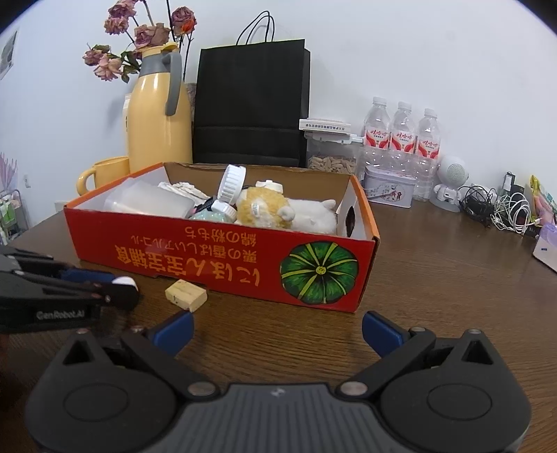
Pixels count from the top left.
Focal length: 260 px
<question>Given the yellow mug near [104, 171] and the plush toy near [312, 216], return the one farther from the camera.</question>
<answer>the yellow mug</answer>
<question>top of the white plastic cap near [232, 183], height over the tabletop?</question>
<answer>approximately 9.7 cm</answer>
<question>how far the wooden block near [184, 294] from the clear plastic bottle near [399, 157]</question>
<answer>approximately 52.9 cm</answer>
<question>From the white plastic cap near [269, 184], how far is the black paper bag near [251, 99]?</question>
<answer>approximately 34.0 cm</answer>
